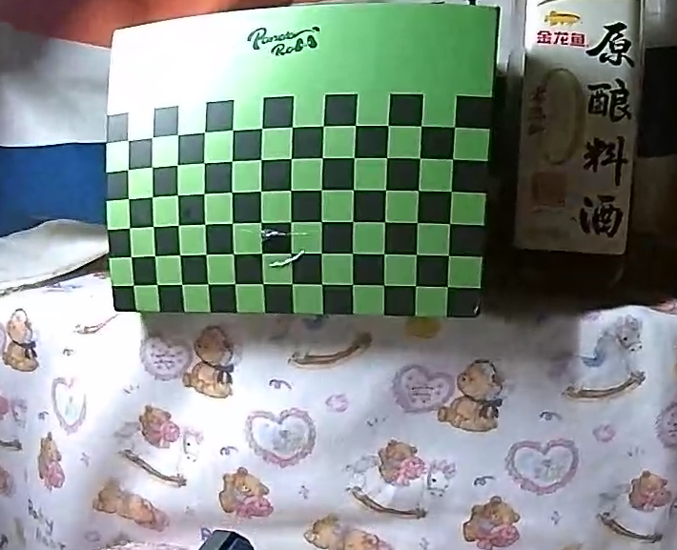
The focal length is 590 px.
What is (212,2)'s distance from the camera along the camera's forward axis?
0.32 m

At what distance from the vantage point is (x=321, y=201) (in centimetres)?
24.5

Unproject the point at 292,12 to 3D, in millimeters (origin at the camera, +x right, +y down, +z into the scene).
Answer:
(-25, -111, 232)

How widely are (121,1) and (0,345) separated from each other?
213mm

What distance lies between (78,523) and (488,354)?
0.866 feet

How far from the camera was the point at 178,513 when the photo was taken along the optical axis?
1.012 feet

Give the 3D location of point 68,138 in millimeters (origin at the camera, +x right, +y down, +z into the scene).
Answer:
(-169, -86, 327)

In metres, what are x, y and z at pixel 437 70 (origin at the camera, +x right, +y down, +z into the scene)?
(0.036, -0.084, 0.226)

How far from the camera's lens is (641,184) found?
0.30m

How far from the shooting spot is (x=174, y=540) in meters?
0.31

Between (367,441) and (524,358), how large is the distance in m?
0.09

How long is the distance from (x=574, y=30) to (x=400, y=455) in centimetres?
23.2

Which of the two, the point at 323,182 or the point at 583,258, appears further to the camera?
the point at 583,258

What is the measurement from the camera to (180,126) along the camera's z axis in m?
0.25

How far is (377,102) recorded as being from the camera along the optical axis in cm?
23.3

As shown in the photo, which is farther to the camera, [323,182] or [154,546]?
[154,546]

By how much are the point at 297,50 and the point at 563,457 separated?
0.752 feet

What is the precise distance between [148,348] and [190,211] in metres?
0.08

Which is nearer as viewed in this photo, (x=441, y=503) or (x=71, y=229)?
(x=441, y=503)

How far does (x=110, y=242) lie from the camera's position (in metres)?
0.27

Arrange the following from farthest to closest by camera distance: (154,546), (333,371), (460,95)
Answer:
(154,546)
(333,371)
(460,95)

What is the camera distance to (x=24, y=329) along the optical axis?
1.029 feet

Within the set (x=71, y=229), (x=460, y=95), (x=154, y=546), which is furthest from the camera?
(x=71, y=229)
